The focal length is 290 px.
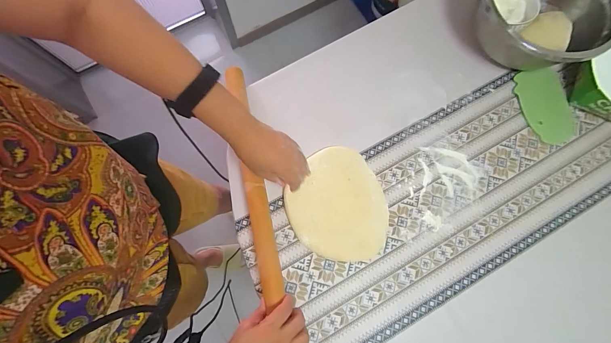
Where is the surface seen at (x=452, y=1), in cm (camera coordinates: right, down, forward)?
(29.8, -34.4, 58.3)

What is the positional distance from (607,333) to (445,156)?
16.96 inches

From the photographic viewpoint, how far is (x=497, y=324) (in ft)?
2.06

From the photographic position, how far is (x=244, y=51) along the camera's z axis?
4.810 feet

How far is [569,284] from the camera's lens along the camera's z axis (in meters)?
0.60

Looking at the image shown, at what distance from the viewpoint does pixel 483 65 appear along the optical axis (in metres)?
0.58

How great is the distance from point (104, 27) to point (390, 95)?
48.2 centimetres

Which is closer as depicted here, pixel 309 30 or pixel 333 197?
pixel 333 197

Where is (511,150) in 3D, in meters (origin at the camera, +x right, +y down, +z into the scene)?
(0.396, -0.041, 0.553)

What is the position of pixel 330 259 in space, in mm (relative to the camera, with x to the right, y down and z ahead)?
(43, 153, 500)

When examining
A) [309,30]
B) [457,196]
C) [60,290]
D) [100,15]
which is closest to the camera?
[60,290]

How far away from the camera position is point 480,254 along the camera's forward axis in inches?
19.98

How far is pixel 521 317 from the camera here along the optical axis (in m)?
0.62

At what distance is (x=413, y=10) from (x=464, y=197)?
38.6 centimetres

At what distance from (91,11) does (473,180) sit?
0.60 m

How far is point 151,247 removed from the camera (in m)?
0.37

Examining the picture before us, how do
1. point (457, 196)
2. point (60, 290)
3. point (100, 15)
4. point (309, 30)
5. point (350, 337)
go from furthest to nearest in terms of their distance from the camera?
point (309, 30) > point (457, 196) > point (350, 337) > point (100, 15) > point (60, 290)

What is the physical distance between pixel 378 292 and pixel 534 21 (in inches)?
23.35

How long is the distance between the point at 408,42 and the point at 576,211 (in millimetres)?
447

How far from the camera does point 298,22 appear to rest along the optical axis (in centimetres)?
148.9

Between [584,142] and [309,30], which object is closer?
[584,142]

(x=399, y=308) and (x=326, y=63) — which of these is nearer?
(x=399, y=308)

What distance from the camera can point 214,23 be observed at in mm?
1421
